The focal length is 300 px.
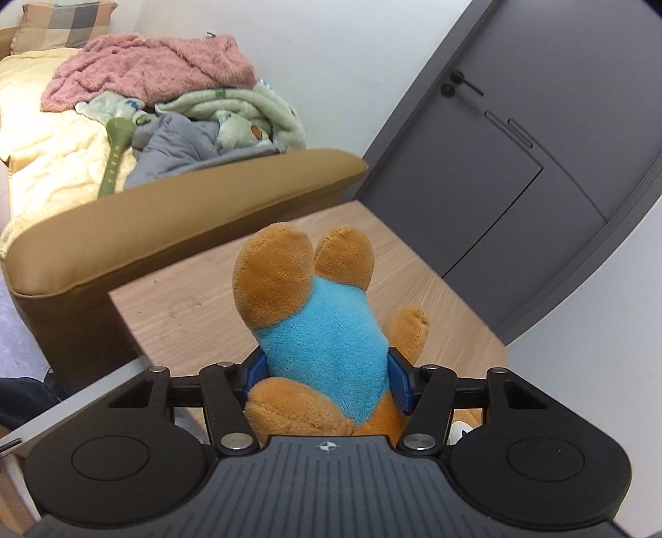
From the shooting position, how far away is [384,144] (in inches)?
40.06

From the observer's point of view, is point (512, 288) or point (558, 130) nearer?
point (558, 130)

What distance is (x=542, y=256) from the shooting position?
3.128ft

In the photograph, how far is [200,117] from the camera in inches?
27.16

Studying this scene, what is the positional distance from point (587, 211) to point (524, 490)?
1.197 m

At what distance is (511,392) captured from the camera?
7.7cm

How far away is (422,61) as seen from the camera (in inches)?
32.63

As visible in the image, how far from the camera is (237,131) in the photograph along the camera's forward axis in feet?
2.146

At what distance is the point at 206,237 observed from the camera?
0.385 metres

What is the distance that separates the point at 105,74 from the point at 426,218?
4.172ft

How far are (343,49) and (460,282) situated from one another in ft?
3.356

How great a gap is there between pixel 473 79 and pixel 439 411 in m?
1.134

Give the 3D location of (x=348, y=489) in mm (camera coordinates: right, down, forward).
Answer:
(4, 37, 45)

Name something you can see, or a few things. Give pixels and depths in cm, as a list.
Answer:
- plush toy (323, 344): 11.1 cm

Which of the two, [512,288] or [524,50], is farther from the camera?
[512,288]

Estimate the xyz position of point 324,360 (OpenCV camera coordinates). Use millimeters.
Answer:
(-1, 29, 108)

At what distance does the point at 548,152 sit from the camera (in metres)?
0.798

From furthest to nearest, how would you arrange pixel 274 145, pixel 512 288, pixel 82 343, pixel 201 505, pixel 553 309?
pixel 512 288 → pixel 553 309 → pixel 274 145 → pixel 82 343 → pixel 201 505
